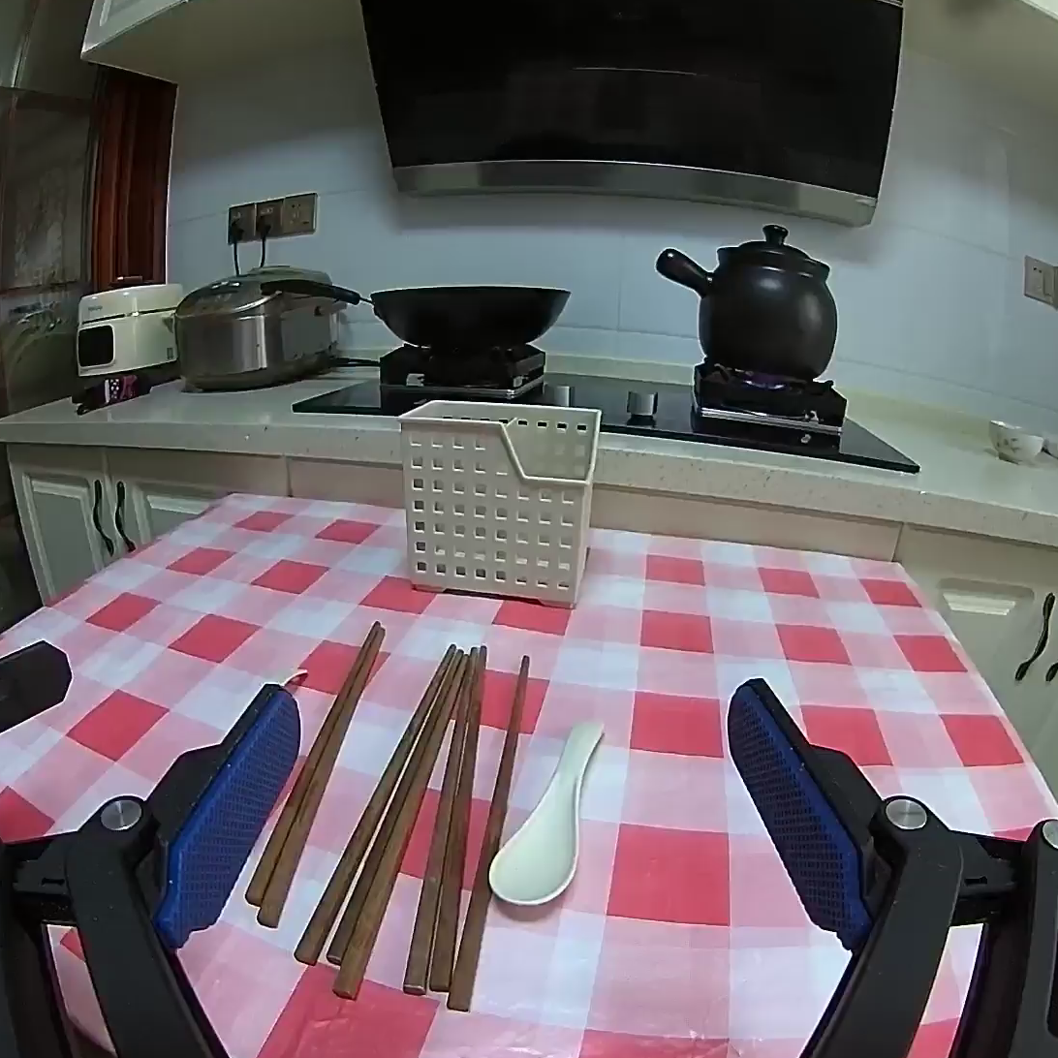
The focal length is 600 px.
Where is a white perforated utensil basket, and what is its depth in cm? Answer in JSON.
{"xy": [497, 478], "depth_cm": 44.5}
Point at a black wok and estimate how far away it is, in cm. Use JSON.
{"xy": [491, 316], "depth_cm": 78.4}
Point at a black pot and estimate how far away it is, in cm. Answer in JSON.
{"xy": [765, 307], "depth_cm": 70.4}
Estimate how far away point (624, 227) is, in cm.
102.6
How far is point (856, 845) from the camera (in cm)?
6.6
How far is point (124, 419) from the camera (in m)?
0.756
